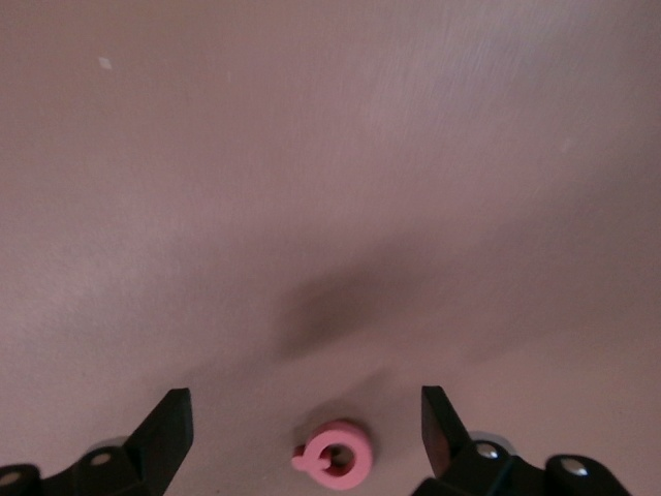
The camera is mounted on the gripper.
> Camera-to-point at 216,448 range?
From the viewpoint of this photo, the point at 216,448 is 0.206 meters away.
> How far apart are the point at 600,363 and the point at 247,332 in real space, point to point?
Measured in 3D, the distance from the point at 600,363 to the point at 247,332 is 0.167 meters.
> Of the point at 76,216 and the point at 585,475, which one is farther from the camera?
Of the two, the point at 585,475 and the point at 76,216, the farther is the point at 76,216.
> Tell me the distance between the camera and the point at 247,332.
The z-distance from the camera to the point at 247,332 is 0.193 meters.
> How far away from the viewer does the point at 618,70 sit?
The point at 618,70 sits 0.163 meters from the camera.
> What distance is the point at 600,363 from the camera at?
In camera coordinates, the point at 600,363 has a depth of 0.184 meters.
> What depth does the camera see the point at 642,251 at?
Seen from the camera, the point at 642,251 lies at a depth of 0.174 meters.
